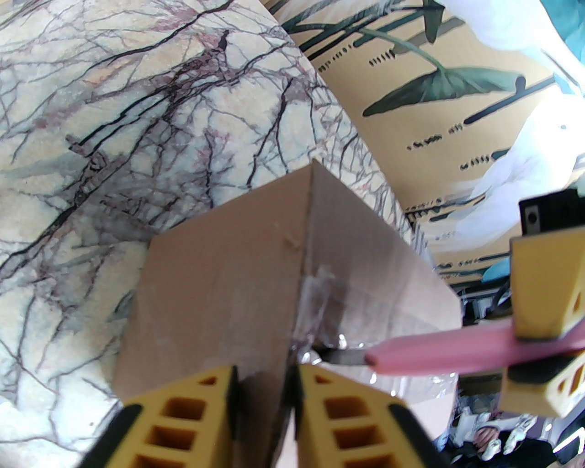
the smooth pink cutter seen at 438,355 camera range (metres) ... 0.07
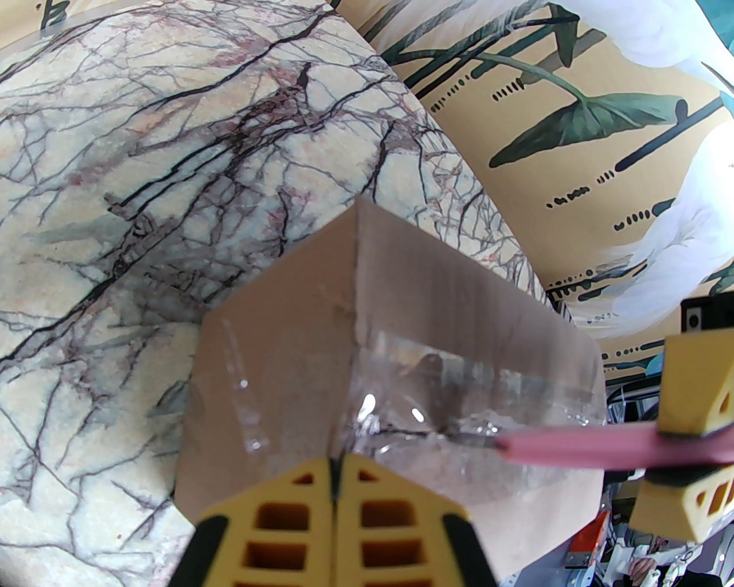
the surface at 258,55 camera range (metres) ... 0.33
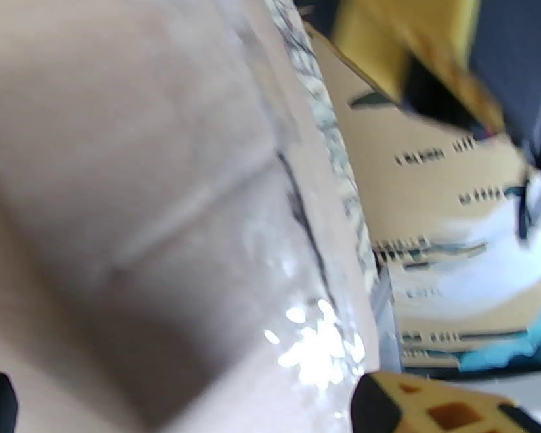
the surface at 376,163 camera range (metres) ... 0.69
